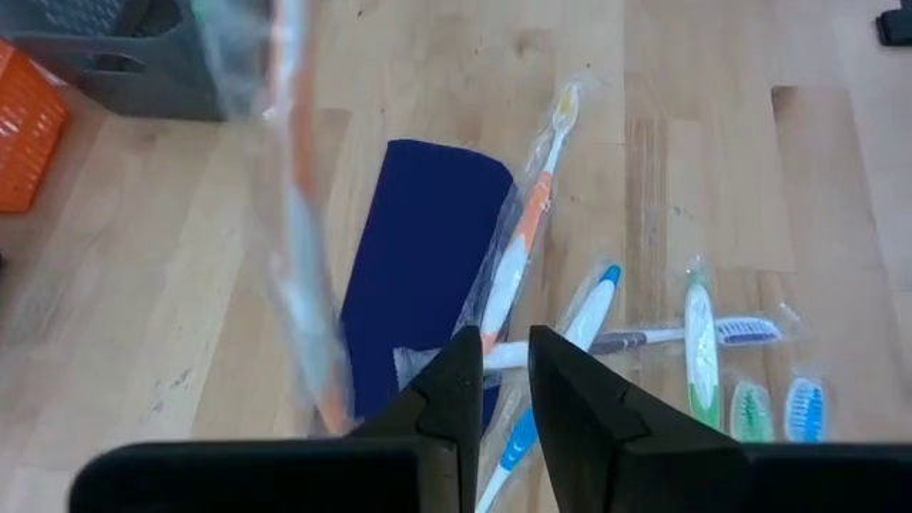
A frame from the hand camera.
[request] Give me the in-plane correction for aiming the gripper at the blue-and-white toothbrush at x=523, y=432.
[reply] Jog 2.2 centimeters to the right and 10.6 centimeters down.
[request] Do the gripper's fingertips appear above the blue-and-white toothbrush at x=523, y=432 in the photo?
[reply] Yes.
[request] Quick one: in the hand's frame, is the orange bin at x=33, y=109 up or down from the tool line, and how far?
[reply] In the gripper's frame, the vertical correction needed to align with the orange bin at x=33, y=109 is 4.7 centimeters up.
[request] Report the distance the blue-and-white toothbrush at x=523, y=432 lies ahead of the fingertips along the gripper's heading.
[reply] Close to 9.3 centimeters.
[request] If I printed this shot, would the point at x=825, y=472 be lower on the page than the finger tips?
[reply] Yes.
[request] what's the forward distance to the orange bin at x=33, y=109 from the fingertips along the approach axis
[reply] 22.7 centimeters from the fingertips.
